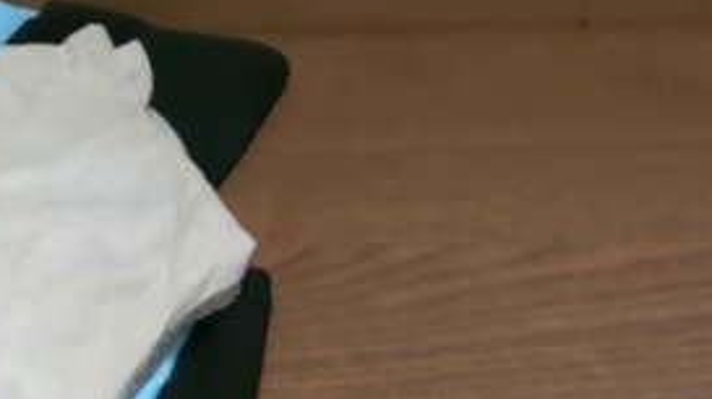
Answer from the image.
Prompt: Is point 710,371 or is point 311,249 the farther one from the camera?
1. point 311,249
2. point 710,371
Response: 1.

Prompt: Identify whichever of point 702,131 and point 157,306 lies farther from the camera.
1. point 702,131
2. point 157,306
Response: 1.

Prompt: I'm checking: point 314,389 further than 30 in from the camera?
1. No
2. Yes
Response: 1.

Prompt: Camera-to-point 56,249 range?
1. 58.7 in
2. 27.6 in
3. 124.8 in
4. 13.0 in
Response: 4.

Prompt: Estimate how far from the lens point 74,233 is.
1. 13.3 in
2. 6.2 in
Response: 1.

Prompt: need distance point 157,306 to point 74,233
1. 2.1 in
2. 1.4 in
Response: 1.

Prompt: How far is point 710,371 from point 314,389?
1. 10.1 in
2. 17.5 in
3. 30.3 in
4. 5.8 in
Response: 4.

